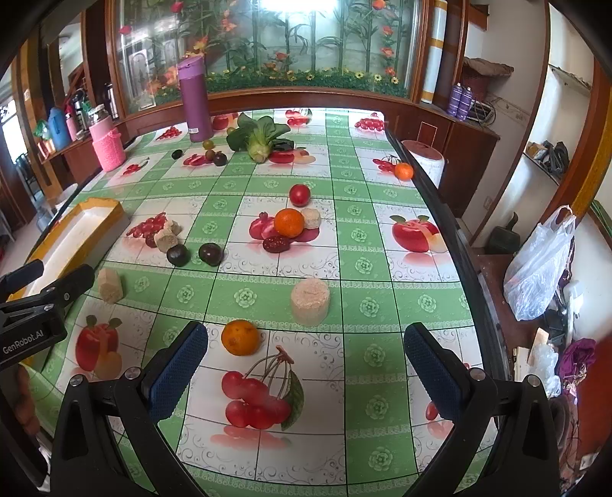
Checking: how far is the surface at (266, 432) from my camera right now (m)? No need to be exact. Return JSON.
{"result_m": 0.15}
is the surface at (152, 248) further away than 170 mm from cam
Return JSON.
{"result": true}
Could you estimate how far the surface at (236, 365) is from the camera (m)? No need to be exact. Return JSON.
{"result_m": 0.18}
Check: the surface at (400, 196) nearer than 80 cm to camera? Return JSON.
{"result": true}
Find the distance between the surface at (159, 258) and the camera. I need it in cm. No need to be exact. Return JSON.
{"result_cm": 26}
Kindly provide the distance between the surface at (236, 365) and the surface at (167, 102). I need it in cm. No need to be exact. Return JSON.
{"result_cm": 150}
